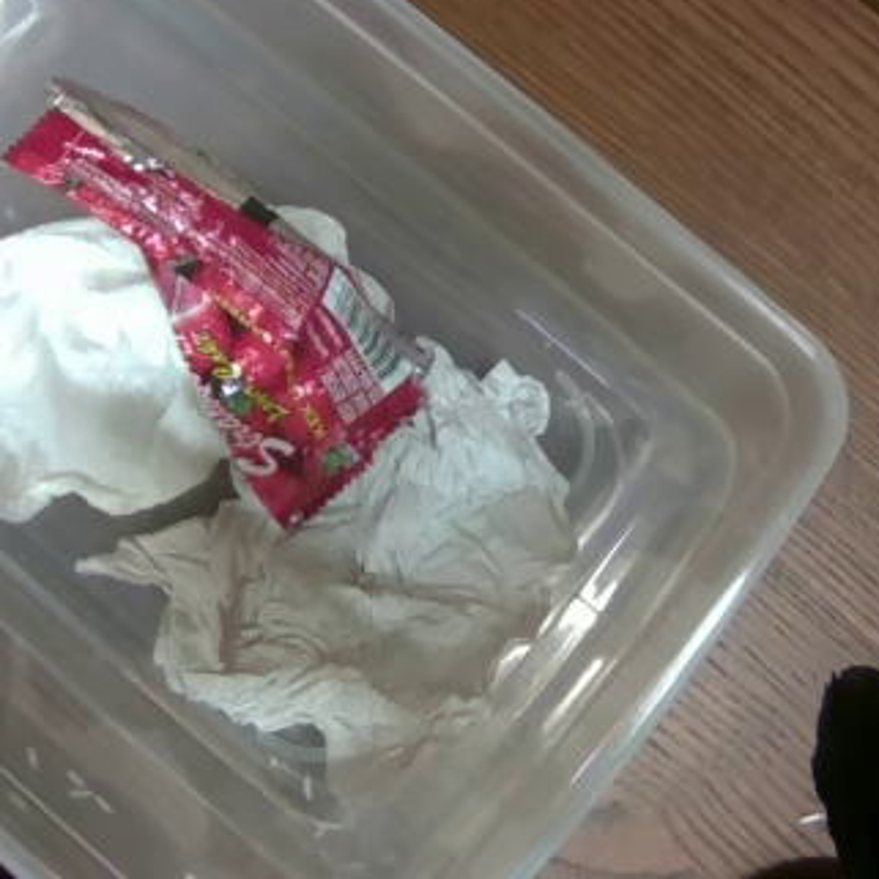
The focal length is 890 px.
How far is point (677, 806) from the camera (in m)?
0.275
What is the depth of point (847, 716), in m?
0.090
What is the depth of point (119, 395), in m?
0.267
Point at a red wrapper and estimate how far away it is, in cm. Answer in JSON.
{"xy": [299, 360], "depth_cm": 24.9}
